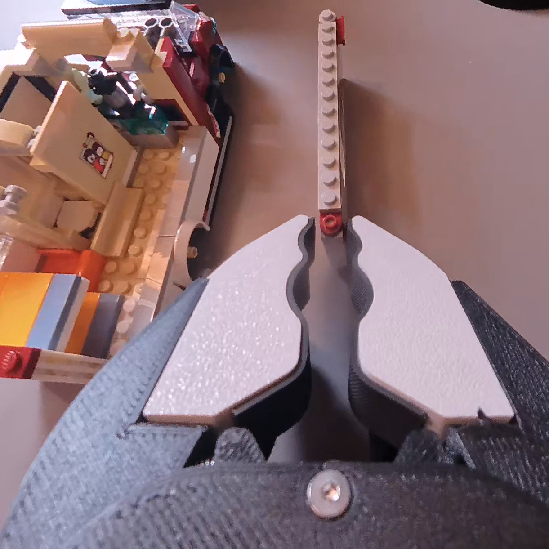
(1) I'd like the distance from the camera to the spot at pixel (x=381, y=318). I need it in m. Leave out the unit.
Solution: 0.082
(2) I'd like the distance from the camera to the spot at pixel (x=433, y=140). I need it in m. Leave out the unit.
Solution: 0.164
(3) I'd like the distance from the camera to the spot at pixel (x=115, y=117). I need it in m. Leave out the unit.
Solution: 0.164
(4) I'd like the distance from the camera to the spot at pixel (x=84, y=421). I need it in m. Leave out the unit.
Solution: 0.071
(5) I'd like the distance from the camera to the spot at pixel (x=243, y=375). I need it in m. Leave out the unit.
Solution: 0.074
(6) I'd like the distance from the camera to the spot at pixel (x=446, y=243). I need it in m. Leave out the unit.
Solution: 0.147
